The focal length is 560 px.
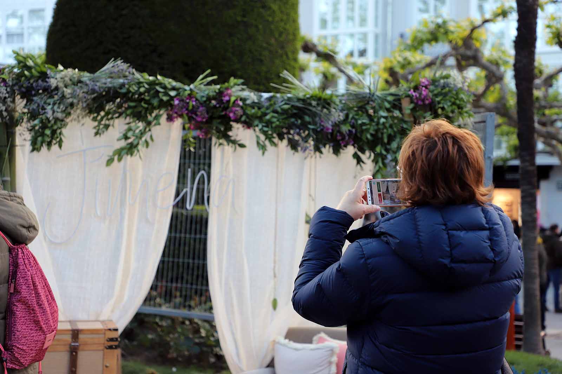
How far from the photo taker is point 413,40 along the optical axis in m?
10.0

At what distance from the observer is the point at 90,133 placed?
161 inches

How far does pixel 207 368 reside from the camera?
16.8 feet

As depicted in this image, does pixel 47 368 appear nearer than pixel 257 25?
Yes

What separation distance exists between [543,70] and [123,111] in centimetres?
881

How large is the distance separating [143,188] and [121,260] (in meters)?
0.56

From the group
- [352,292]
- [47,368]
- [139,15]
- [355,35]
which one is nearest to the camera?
[352,292]

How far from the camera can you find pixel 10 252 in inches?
110

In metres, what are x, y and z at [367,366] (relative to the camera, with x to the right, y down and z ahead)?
(0.25, 0.52, 1.60)

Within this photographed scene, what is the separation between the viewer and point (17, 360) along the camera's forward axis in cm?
274

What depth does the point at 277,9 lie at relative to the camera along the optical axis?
4.98 metres

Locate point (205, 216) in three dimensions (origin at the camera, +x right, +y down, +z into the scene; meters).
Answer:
(-0.62, 0.24, 4.53)

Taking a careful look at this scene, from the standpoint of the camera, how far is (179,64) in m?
4.68

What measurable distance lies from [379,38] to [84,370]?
707 inches

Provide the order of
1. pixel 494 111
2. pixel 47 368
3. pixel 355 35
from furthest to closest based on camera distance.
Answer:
pixel 355 35, pixel 494 111, pixel 47 368

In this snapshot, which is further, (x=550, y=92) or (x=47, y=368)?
(x=550, y=92)

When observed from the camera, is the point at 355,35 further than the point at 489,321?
Yes

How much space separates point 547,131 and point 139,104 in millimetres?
8112

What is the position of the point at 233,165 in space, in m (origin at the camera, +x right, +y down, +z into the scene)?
(-0.36, -0.16, 4.17)

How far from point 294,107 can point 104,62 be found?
71.8 inches

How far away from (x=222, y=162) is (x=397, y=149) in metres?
1.29

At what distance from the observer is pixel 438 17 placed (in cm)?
975

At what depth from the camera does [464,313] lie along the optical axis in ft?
5.08
